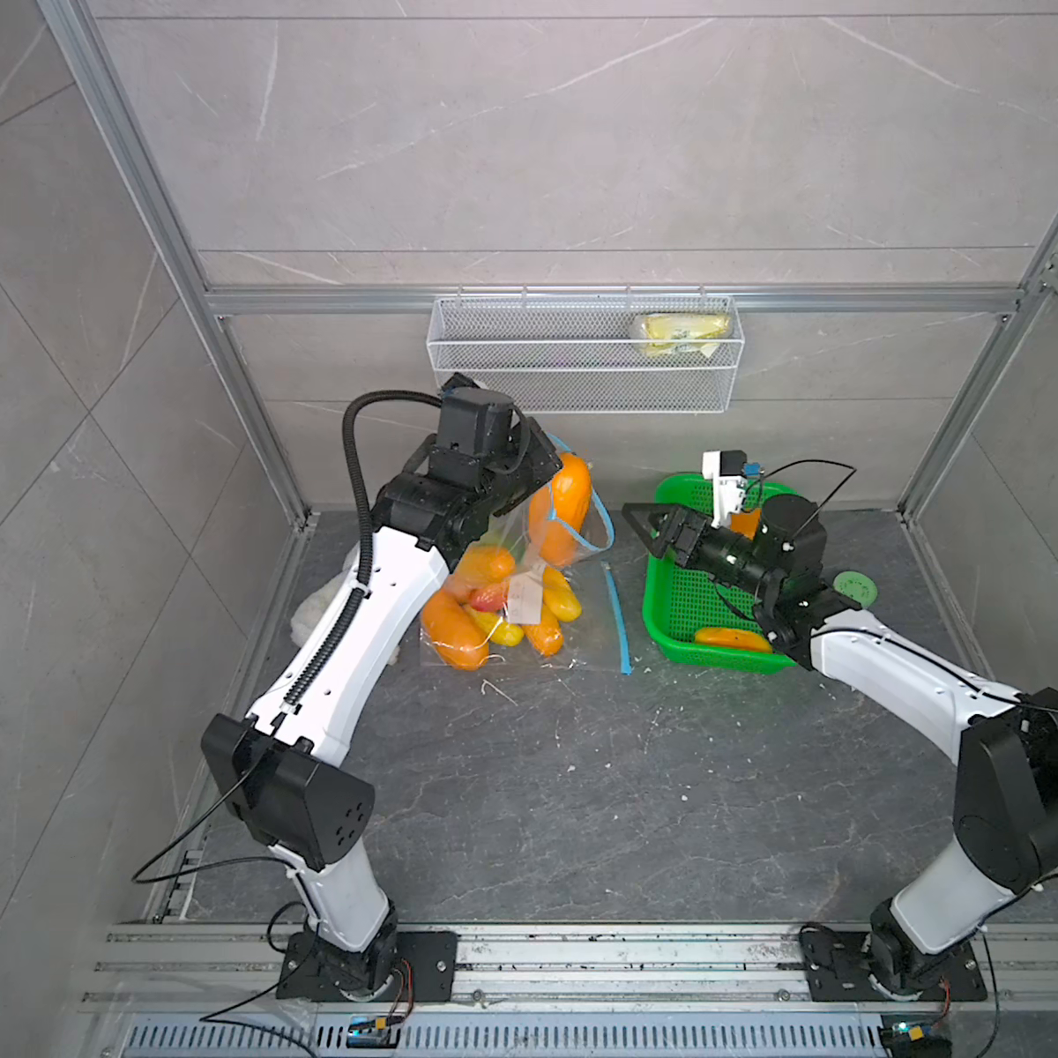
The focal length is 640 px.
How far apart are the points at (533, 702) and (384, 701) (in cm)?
22.9
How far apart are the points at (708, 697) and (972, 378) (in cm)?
67.4
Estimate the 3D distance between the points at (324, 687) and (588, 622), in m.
0.636
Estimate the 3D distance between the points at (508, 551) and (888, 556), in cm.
73.2
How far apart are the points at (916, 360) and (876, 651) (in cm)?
66.6
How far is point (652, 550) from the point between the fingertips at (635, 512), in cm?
9.2
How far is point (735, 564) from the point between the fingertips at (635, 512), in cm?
14.9
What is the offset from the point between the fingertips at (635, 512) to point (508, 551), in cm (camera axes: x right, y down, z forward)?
-16.3, 4.8, 5.0
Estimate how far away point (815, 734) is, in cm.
94.3
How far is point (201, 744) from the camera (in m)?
0.449
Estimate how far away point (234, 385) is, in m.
1.027
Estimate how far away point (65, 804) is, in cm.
71.7
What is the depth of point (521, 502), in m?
0.699
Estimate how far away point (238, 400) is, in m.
1.045
